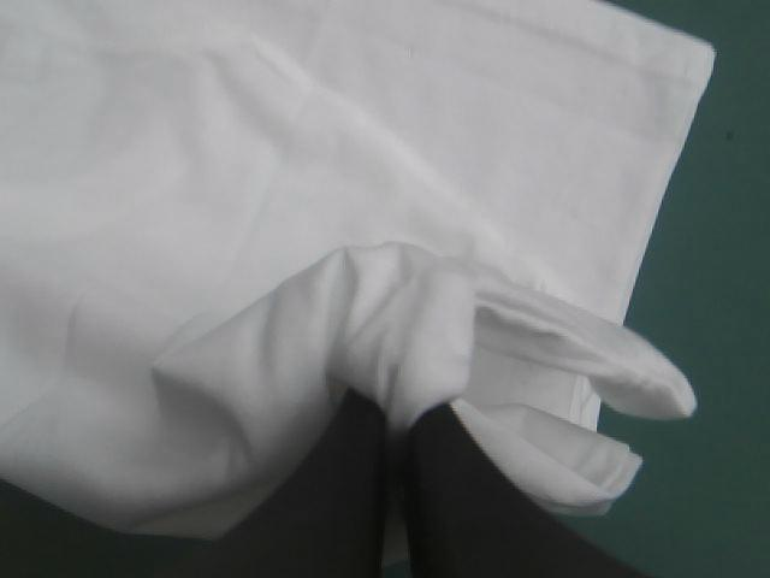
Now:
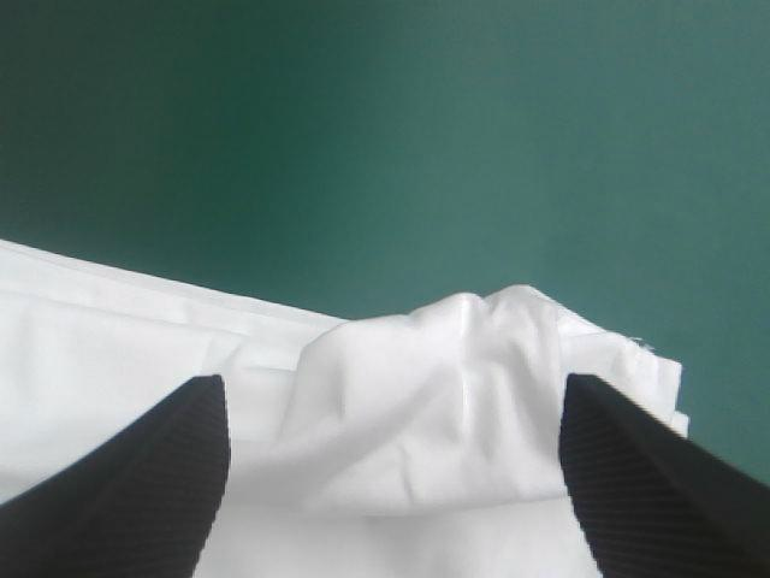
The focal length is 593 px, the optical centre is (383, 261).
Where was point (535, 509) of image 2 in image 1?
[582, 116]
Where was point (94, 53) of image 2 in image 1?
out of view
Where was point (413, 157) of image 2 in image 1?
out of view
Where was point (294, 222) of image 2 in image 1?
out of view
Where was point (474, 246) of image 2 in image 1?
out of view
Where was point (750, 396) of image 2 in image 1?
[758, 61]
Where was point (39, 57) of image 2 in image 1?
out of view
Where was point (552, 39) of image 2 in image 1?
out of view
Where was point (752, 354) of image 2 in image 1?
[764, 31]
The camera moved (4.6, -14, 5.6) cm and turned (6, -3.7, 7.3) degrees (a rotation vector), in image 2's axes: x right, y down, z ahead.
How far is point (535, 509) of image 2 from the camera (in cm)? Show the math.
Match in image 1: (582, 116)
Lens distortion: small
Without the rotation = (582, 116) rotated by (-6, 3.7, -7.3) degrees = (604, 151)
Shift in y = 151 − 509 = -358 px
Pixels from centre = 151 − 261 = -110 px
Depth = (focal length × move down − pixels from centre × move ahead) / shift = (593 × (-14) − (-110) × 5.6) / (-358) = (-8302 − (-616)) / (-358) = -7686 / (-358) = 21.5 cm
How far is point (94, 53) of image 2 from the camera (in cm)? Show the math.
Match in image 1: out of view, so can't triangulate
Depth ≈ 27.6 cm
